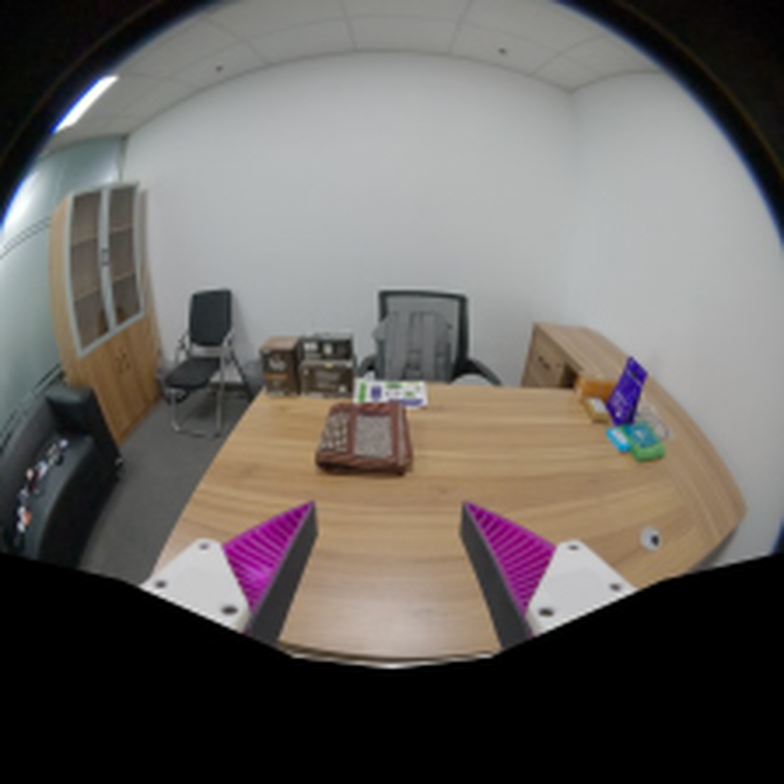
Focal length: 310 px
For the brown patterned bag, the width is 0.17 m.
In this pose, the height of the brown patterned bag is 0.05 m.
